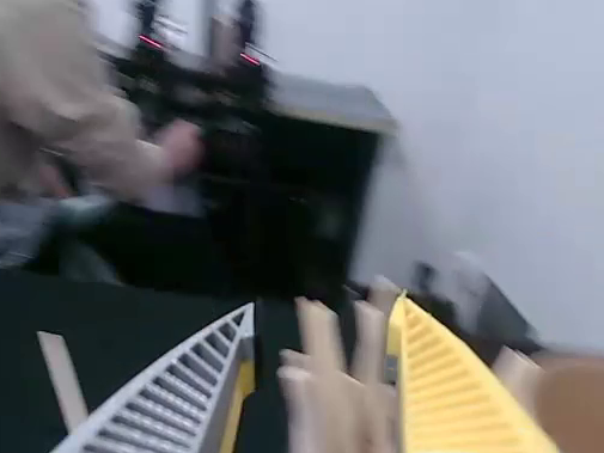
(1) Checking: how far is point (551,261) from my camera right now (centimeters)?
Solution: 117.7 centimeters
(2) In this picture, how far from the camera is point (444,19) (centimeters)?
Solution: 158.7 centimeters
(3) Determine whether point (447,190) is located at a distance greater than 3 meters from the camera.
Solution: No
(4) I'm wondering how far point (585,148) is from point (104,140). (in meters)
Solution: 0.920 meters
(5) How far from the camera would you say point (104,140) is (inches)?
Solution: 30.1 inches
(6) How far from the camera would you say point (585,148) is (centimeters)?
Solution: 110.1 centimeters
